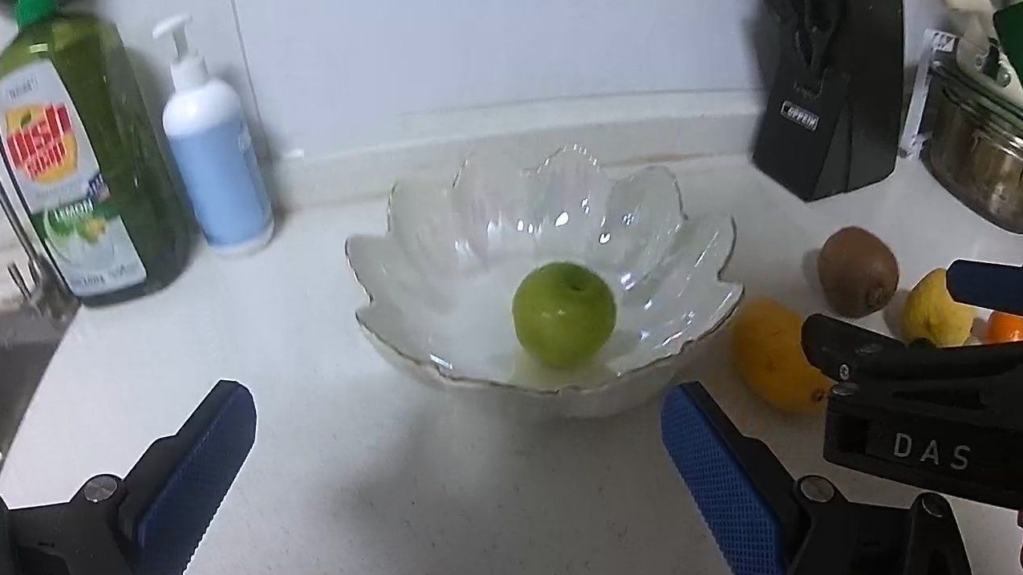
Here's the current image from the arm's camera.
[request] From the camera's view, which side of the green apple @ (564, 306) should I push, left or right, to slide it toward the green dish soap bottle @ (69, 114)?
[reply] right
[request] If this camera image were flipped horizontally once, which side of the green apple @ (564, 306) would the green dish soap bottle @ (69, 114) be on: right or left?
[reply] right
